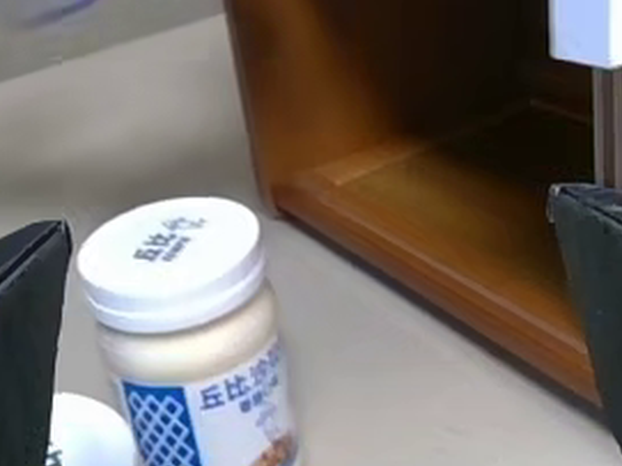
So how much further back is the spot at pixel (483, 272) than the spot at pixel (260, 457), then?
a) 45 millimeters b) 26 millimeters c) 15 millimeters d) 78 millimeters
d)
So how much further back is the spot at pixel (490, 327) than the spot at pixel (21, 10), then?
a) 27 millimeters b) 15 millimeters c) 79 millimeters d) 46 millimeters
d)
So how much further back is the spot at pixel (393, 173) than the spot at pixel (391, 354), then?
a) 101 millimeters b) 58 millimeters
a)
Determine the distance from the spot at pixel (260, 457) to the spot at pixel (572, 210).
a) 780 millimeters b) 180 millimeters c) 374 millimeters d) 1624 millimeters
b)
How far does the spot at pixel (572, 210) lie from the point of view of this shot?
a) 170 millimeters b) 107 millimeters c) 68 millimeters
b)
